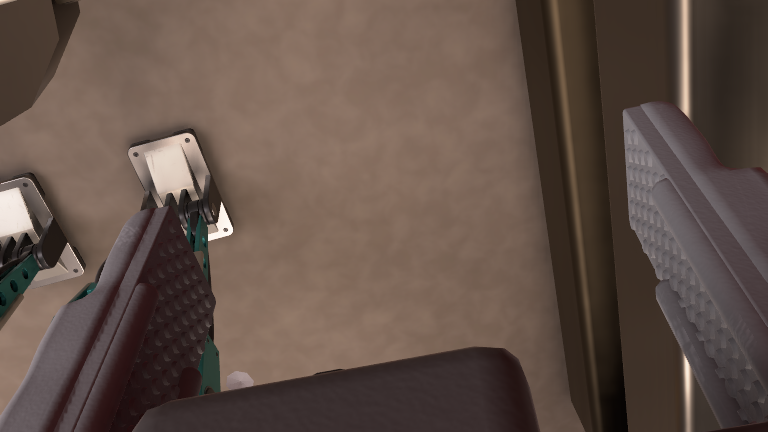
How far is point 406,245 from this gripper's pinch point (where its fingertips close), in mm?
1235

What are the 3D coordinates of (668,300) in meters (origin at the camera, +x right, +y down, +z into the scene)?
(0.051, 0.015, 0.131)

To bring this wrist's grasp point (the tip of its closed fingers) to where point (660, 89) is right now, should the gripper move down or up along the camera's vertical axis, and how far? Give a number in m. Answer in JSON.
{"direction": "up", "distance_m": 0.126}

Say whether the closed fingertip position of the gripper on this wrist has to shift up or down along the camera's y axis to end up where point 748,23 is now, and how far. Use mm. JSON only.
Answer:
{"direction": "up", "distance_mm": 178}

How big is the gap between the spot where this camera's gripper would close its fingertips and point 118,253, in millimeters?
59

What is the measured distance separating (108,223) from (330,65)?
48.4 cm

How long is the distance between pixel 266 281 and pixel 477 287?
0.42 metres

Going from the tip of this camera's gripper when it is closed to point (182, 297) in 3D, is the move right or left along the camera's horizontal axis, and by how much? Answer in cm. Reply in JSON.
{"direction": "left", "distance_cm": 4.6}

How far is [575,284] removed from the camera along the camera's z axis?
127.9 cm

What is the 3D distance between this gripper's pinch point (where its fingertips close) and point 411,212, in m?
1.20

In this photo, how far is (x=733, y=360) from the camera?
0.352ft

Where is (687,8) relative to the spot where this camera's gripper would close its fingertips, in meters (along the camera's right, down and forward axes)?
(0.271, -0.188, 0.506)

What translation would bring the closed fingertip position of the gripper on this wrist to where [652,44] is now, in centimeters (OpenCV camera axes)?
(26.2, -16.9, 56.7)

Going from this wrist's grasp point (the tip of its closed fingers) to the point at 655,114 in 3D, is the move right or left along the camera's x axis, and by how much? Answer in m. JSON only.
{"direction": "right", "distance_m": 0.047}

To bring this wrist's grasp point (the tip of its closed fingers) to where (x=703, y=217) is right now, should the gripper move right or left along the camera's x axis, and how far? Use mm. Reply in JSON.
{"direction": "right", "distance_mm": 45}

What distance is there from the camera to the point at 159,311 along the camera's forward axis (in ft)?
0.46

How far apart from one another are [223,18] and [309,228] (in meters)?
0.41

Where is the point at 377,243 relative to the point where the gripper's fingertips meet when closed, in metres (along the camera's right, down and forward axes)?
(-0.016, 0.053, 1.223)

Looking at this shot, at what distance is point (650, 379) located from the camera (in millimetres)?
1047

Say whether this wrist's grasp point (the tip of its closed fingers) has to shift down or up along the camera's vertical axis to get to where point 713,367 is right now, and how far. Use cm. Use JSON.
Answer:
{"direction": "down", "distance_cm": 2.5}
